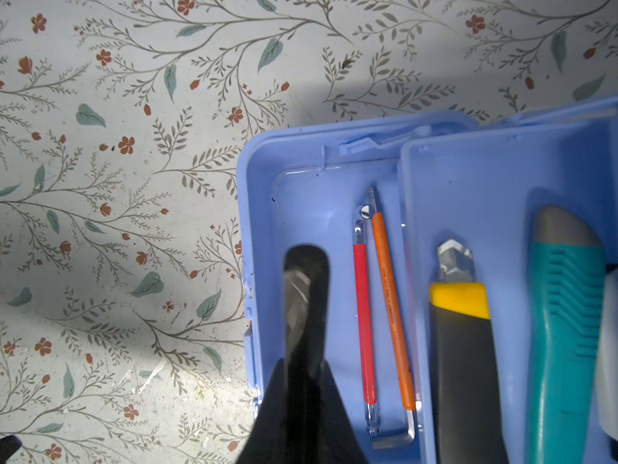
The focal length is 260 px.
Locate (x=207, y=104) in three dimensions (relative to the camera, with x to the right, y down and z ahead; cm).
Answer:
(-9.4, -11.0, 23.5)

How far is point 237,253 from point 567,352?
0.747 feet

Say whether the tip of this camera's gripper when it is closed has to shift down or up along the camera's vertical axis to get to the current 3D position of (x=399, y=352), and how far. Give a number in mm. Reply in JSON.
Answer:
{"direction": "down", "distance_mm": 46}

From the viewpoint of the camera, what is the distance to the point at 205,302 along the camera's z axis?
240 mm

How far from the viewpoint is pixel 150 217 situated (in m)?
0.241

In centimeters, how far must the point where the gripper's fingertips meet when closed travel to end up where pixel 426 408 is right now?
8.4

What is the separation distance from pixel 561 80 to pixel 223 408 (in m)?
0.400

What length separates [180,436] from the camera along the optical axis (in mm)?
245

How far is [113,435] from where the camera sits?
0.248 m

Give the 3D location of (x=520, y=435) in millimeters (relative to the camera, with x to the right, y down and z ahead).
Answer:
(120, 108, 154)

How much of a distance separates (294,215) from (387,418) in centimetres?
18.6

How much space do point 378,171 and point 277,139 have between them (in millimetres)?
104

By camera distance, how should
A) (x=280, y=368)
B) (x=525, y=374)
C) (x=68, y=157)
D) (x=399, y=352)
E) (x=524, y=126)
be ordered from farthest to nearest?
(x=68, y=157)
(x=399, y=352)
(x=525, y=374)
(x=524, y=126)
(x=280, y=368)

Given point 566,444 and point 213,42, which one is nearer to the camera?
point 566,444

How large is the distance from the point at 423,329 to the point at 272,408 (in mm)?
100

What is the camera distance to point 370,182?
22.7 cm

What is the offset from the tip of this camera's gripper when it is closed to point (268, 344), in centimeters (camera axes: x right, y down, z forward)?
(-2.5, 2.4, 8.6)

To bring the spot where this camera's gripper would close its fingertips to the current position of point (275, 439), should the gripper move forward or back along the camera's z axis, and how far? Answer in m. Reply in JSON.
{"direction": "back", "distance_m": 0.035}

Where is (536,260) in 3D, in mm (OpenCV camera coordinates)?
(123, 14, 144)

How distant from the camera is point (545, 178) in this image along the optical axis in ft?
0.489

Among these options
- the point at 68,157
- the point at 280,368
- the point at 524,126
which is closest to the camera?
the point at 280,368

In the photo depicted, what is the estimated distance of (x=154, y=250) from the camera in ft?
0.791

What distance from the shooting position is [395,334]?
223mm

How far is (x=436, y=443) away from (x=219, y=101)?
0.918 feet

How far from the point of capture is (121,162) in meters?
0.240

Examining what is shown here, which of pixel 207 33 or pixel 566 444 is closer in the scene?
pixel 566 444
